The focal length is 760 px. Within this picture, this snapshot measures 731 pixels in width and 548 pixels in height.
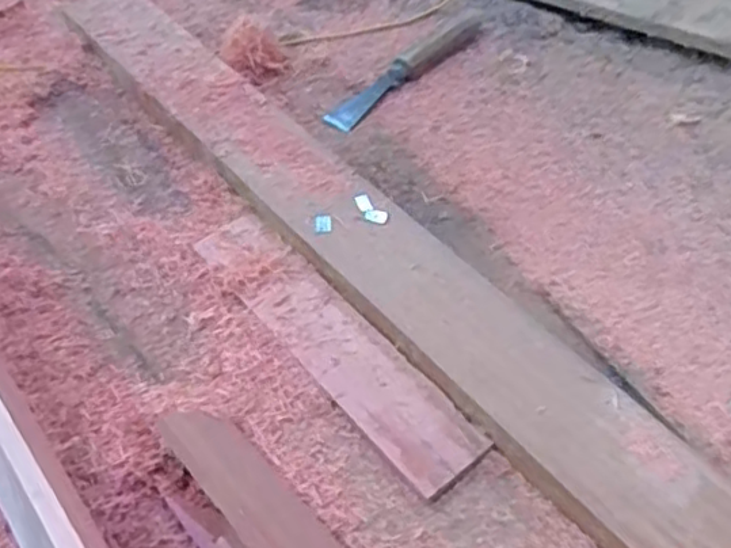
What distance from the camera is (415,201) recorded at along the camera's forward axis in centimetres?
83.9

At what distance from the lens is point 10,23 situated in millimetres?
1048

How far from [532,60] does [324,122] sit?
11.86 inches

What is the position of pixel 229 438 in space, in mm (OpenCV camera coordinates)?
(-107, 130, 593)

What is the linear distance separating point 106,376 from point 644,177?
620mm

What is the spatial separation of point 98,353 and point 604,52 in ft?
2.442

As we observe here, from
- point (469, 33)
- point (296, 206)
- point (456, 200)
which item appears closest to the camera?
point (296, 206)

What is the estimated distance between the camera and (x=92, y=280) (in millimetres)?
759

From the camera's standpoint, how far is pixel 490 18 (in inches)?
41.77

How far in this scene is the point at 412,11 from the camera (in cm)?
108.9

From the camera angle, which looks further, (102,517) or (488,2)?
(488,2)

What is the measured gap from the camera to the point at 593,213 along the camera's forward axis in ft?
2.726

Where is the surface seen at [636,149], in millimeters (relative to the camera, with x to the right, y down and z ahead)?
(319, -146, 909)

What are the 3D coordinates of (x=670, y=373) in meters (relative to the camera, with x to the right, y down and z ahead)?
(0.273, 0.089, 0.691)

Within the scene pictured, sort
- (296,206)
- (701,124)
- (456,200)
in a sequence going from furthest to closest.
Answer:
(701,124) > (456,200) > (296,206)

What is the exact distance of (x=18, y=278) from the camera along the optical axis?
2.471ft

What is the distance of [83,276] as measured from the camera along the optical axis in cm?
76.4

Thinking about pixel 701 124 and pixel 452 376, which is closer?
pixel 452 376

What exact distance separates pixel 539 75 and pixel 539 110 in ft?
0.232

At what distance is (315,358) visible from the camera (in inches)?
26.98

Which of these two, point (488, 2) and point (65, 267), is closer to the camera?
point (65, 267)

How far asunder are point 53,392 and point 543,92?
0.681 meters

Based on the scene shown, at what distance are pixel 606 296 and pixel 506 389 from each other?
0.181m
